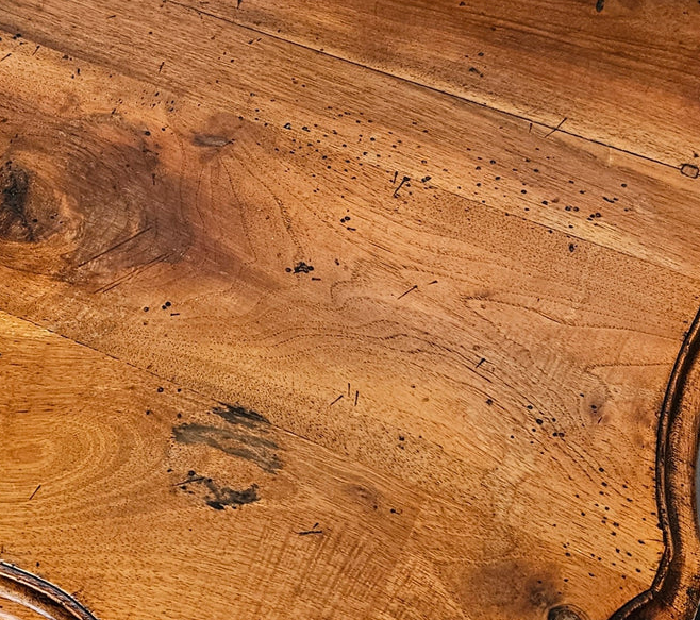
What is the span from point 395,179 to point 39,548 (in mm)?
279

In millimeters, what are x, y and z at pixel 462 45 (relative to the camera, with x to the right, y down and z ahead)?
(66, -159, 727)

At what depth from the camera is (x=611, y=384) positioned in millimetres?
591

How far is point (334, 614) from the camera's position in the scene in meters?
0.51

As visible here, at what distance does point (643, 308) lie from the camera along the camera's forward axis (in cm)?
62

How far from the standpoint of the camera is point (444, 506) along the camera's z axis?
545mm

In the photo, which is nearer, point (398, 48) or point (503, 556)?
point (503, 556)

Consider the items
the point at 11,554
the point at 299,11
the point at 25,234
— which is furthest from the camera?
the point at 299,11

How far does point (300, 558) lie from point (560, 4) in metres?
0.40

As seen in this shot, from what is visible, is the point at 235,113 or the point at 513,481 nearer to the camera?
the point at 513,481

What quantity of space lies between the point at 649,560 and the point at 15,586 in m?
0.28

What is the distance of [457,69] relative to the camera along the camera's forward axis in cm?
72

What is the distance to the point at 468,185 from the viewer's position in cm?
66

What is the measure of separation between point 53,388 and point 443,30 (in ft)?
1.09

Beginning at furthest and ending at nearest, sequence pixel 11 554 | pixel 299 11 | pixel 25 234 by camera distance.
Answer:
pixel 299 11
pixel 25 234
pixel 11 554

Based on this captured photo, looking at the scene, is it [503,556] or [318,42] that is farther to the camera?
[318,42]

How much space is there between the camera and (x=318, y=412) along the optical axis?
57 centimetres

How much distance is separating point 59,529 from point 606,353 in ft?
0.91

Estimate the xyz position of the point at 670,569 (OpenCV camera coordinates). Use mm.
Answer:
(139, 113, 536)

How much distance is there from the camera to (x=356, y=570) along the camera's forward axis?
0.52 meters

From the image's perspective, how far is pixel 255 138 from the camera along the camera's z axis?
67cm

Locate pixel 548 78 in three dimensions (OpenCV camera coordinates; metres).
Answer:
(0.12, -0.14, 0.72)

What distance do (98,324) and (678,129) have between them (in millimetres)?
347
